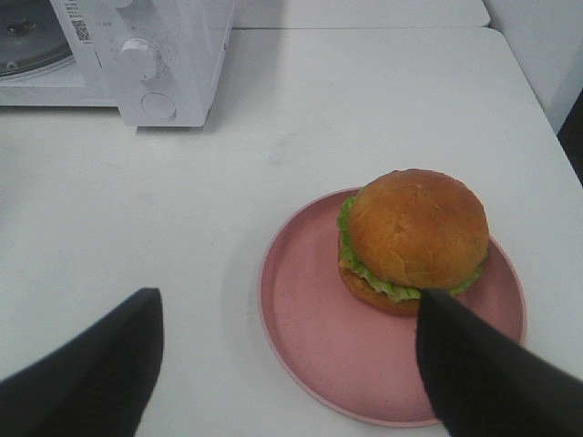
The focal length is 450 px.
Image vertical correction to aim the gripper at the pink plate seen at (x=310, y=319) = down
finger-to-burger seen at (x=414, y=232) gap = 20.3 centimeters
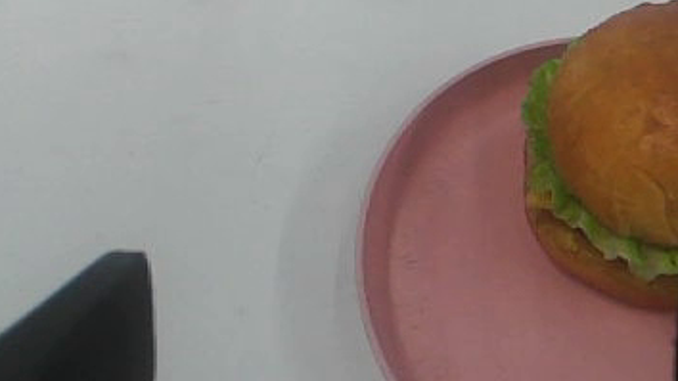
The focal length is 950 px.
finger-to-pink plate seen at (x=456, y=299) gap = 26.7 centimeters
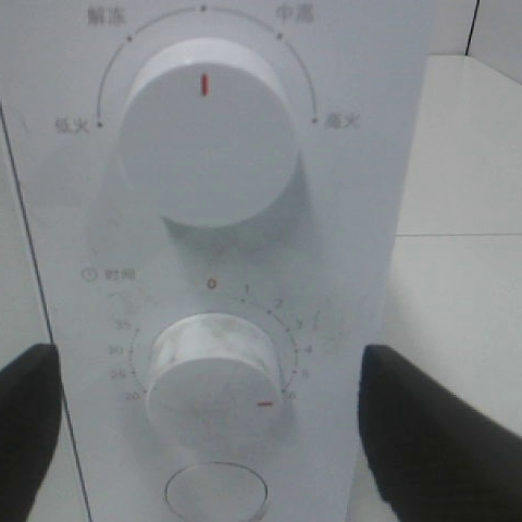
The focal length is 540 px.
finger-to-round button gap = 10.1 centimeters
